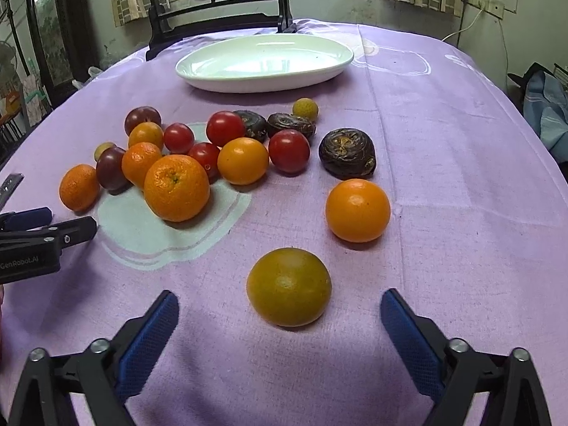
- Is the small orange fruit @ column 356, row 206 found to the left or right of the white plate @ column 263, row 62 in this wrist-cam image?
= right
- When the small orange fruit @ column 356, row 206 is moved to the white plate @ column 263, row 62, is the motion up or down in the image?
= up
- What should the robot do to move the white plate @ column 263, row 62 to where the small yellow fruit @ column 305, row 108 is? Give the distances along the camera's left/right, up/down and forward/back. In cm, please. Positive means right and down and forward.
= (5.0, 14.1, -12.2)
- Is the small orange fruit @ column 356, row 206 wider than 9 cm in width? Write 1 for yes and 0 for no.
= 0
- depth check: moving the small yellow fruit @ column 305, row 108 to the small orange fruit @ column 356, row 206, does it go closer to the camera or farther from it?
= closer
